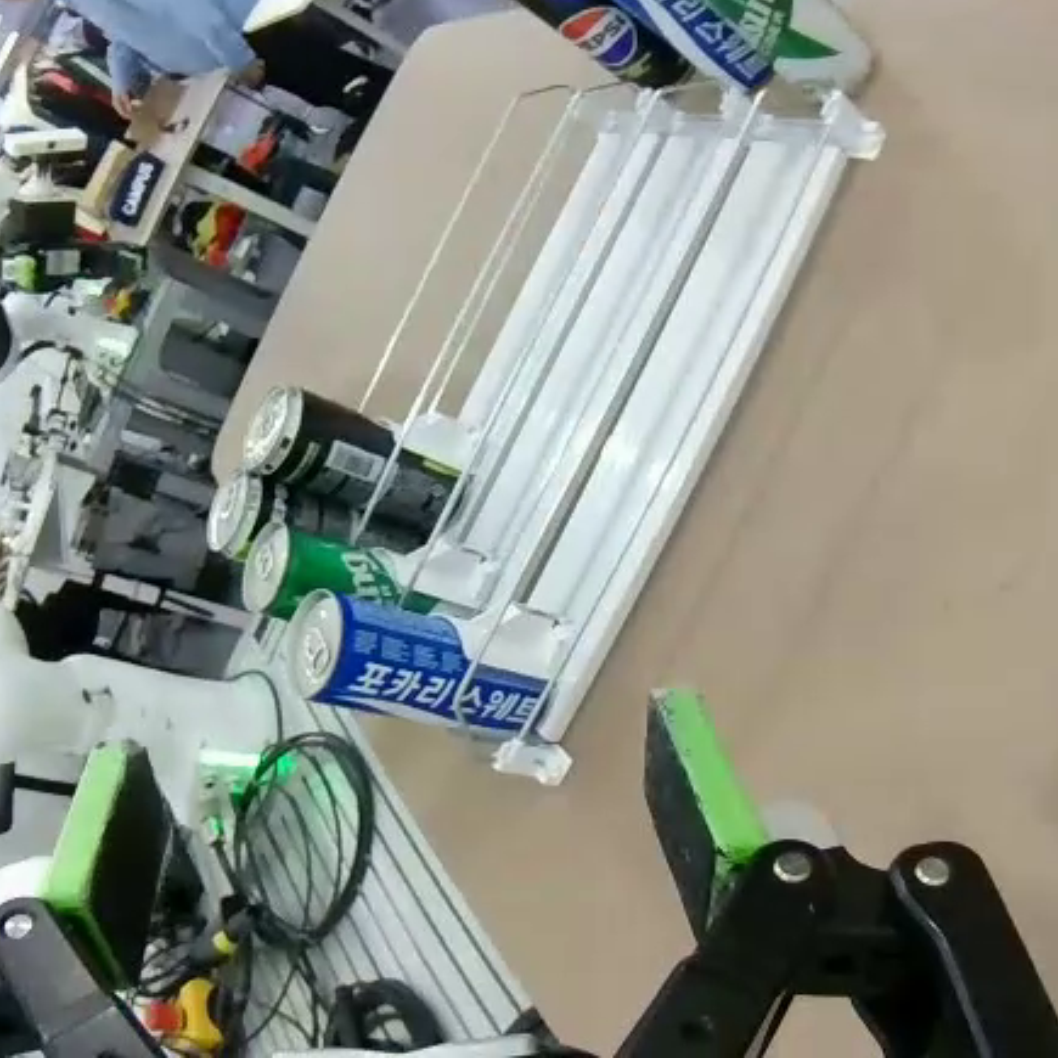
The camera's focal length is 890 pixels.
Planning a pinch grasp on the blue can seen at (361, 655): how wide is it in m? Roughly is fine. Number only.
0.05
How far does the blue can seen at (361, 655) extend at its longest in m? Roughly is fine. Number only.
0.13
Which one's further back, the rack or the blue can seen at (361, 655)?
rack
